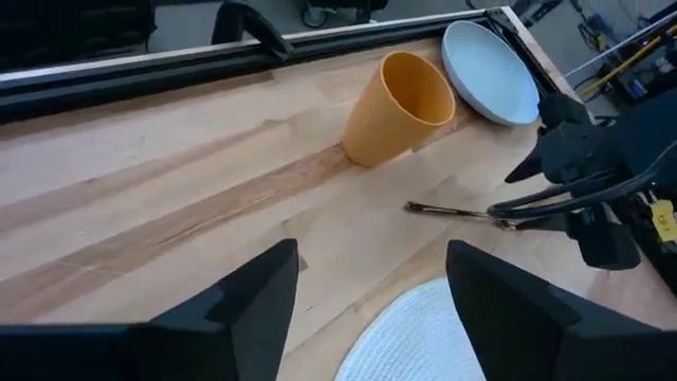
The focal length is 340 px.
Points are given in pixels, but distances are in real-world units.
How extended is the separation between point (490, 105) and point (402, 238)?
0.293 m

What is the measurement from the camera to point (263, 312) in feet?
0.240

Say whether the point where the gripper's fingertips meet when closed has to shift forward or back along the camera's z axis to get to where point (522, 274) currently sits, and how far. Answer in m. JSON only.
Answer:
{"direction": "back", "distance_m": 0.030}

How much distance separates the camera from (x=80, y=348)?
34mm

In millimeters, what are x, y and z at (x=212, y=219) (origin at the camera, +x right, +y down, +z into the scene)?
(-104, 21, 275)

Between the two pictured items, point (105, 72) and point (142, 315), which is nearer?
point (142, 315)

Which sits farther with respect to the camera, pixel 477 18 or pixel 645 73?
pixel 645 73

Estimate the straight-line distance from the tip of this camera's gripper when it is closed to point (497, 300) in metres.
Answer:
0.041

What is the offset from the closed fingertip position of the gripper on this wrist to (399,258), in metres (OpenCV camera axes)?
(0.047, 0.045, 0.230)

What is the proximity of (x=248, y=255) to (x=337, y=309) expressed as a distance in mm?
89

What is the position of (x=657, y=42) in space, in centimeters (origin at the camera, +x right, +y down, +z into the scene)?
(207.2, -98.9, 222.9)

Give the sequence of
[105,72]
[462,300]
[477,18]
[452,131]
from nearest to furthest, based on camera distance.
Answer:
[462,300], [105,72], [452,131], [477,18]

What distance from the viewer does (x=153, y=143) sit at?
0.279m

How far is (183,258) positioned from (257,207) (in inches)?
2.81

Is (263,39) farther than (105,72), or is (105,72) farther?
(263,39)

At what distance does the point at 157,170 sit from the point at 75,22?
103.6 centimetres

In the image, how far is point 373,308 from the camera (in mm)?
306

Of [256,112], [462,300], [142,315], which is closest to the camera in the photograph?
[462,300]

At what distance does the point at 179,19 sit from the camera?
1.288 metres

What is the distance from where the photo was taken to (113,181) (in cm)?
25.4

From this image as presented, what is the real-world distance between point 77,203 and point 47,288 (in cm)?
5.8

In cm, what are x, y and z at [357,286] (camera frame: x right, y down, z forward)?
(1.4, 8.3, 30.8)

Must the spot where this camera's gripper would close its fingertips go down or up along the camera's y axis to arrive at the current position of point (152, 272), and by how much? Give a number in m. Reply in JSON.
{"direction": "down", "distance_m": 0.037}

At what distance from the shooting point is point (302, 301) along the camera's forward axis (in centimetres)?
28.0

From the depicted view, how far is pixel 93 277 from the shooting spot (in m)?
0.226

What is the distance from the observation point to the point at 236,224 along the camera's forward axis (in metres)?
0.282

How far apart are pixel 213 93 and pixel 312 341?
0.238 metres
